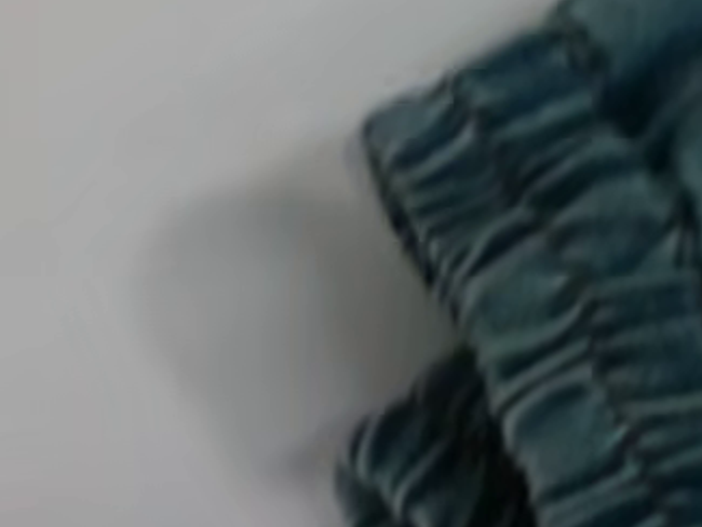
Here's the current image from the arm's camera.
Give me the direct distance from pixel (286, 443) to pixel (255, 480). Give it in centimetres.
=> 0.8 cm
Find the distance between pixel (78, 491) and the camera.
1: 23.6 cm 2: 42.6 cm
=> 1
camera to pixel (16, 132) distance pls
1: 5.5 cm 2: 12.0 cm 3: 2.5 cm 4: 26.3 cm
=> 4
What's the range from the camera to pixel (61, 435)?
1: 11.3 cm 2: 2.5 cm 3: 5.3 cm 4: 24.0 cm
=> 4
